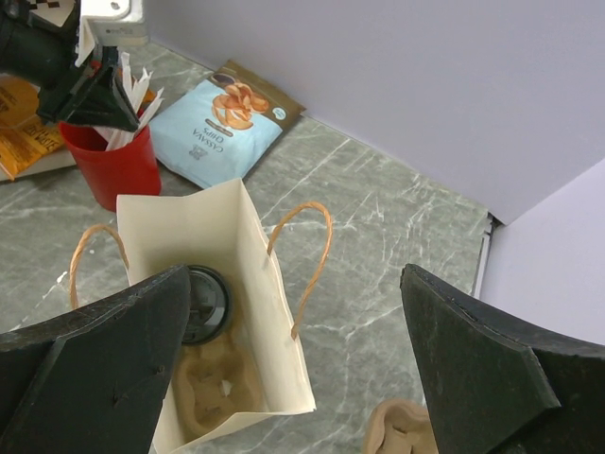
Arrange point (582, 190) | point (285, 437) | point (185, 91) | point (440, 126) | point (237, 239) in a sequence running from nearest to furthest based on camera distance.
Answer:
point (237, 239), point (285, 437), point (582, 190), point (440, 126), point (185, 91)

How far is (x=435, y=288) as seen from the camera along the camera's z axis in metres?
0.113

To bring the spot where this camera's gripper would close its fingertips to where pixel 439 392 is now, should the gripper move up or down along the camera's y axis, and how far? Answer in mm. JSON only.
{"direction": "down", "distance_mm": 30}

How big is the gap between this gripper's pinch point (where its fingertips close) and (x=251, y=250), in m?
0.235

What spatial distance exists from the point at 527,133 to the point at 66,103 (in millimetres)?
651

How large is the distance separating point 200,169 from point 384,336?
1.373 ft

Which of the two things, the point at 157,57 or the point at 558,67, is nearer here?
the point at 558,67

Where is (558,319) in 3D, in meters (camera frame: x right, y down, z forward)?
(0.345, 0.131, 0.511)

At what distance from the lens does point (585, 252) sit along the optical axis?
52.2 centimetres

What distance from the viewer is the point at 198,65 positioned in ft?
2.600

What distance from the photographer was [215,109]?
69.7cm

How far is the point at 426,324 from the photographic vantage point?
118mm

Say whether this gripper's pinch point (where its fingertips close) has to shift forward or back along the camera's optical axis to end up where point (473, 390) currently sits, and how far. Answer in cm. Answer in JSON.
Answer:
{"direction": "back", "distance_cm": 6.5}

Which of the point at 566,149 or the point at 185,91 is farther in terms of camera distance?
the point at 185,91

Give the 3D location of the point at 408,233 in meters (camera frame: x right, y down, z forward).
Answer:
(0.187, 0.016, 0.701)

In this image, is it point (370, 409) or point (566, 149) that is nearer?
point (370, 409)

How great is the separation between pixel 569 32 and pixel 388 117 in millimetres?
303

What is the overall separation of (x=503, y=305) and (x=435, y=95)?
0.384 m

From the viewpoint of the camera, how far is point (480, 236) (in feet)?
2.411

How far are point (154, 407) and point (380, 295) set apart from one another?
545 mm

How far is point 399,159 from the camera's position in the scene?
781 mm

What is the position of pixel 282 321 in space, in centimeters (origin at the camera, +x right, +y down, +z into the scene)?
(-2.4, 8.5, 33.1)

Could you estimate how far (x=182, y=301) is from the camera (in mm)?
138

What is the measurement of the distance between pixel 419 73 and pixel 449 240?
0.311 m

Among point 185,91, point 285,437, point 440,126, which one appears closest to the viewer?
point 285,437

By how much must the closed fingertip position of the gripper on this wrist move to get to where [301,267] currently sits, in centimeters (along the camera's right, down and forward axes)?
(-0.9, 5.2, 47.3)

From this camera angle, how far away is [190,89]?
0.757 metres
